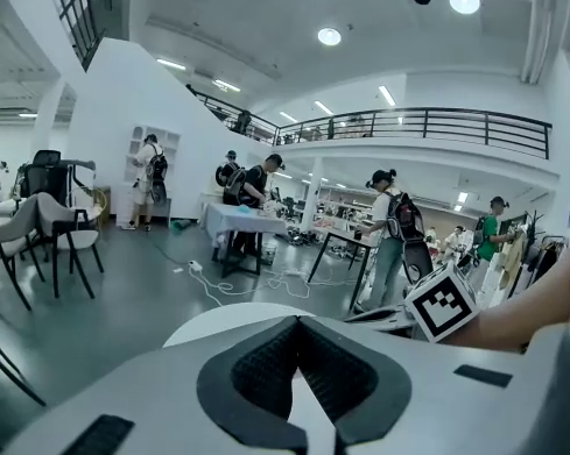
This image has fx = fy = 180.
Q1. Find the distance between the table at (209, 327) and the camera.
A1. Estimated at 411mm.

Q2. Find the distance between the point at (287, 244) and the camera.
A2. Estimated at 3963mm.

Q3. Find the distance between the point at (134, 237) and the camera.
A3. Estimated at 2333mm.

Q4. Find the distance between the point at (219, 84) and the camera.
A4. Estimated at 6574mm.

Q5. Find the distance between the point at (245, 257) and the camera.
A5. Estimated at 2619mm.

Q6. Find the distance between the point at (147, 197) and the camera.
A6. Estimated at 2693mm.

